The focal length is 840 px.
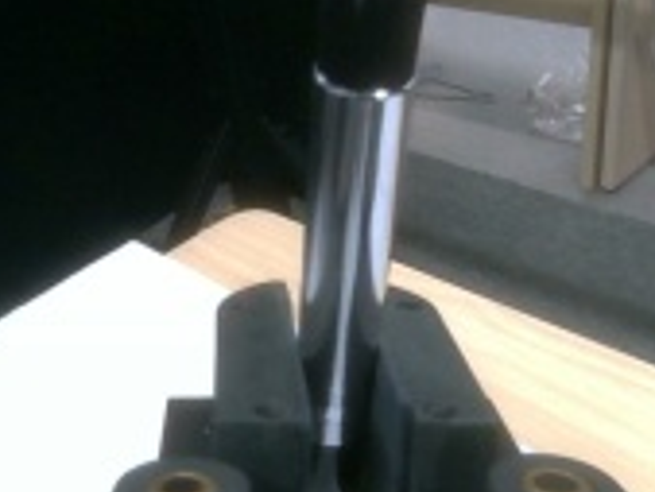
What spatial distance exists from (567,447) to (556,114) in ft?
6.191

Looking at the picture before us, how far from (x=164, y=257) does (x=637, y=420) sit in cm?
28.7

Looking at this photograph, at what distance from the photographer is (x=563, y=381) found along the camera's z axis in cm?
42.7

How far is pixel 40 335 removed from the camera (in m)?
0.472

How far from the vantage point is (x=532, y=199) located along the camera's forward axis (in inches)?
72.78

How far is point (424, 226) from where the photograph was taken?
2054 millimetres

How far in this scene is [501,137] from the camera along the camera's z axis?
6.943ft

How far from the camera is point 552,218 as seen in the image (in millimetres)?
1832

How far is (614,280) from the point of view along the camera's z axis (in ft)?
5.775

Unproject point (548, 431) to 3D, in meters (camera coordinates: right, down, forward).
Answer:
(0.101, 0.087, 0.398)

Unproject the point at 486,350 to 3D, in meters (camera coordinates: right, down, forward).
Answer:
(0.082, 0.055, 0.450)

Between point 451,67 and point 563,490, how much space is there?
2.498 m

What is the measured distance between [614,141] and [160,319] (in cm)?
150.4

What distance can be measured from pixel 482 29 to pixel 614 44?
41.12 inches

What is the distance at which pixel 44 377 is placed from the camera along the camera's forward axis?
0.438 meters

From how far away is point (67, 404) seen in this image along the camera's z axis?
418 millimetres

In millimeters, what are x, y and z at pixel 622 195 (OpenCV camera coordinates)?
(603, -101, 1828)
